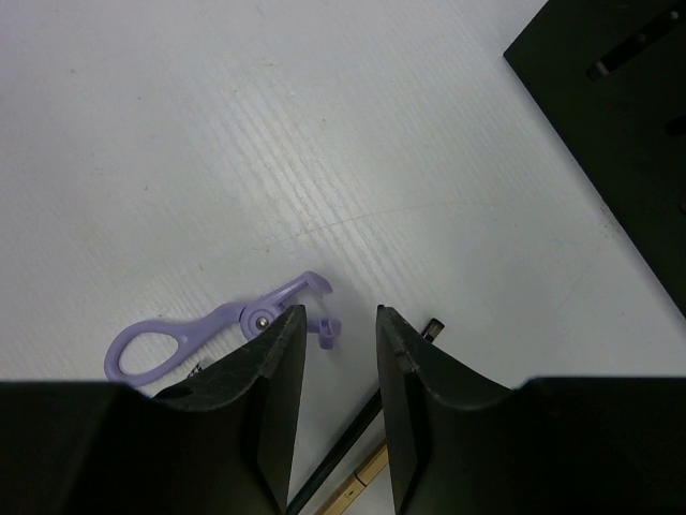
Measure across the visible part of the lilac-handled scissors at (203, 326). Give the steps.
Real size ≈ 9.9 cm
Endpoints: (105, 369), (322, 275)
Size in pixels = sqrt((322 - 105)^2 + (369 - 275)^2) = 236 px
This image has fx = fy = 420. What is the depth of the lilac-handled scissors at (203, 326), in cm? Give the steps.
Depth = focal length * real size / size in pixels = 420 * 9.9 / 236 = 17.6 cm
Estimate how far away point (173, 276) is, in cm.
18.0
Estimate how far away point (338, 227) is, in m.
0.186
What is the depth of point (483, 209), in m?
0.190
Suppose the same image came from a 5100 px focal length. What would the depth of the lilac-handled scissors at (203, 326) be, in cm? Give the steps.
Depth = focal length * real size / size in pixels = 5100 * 9.9 / 236 = 213.9 cm
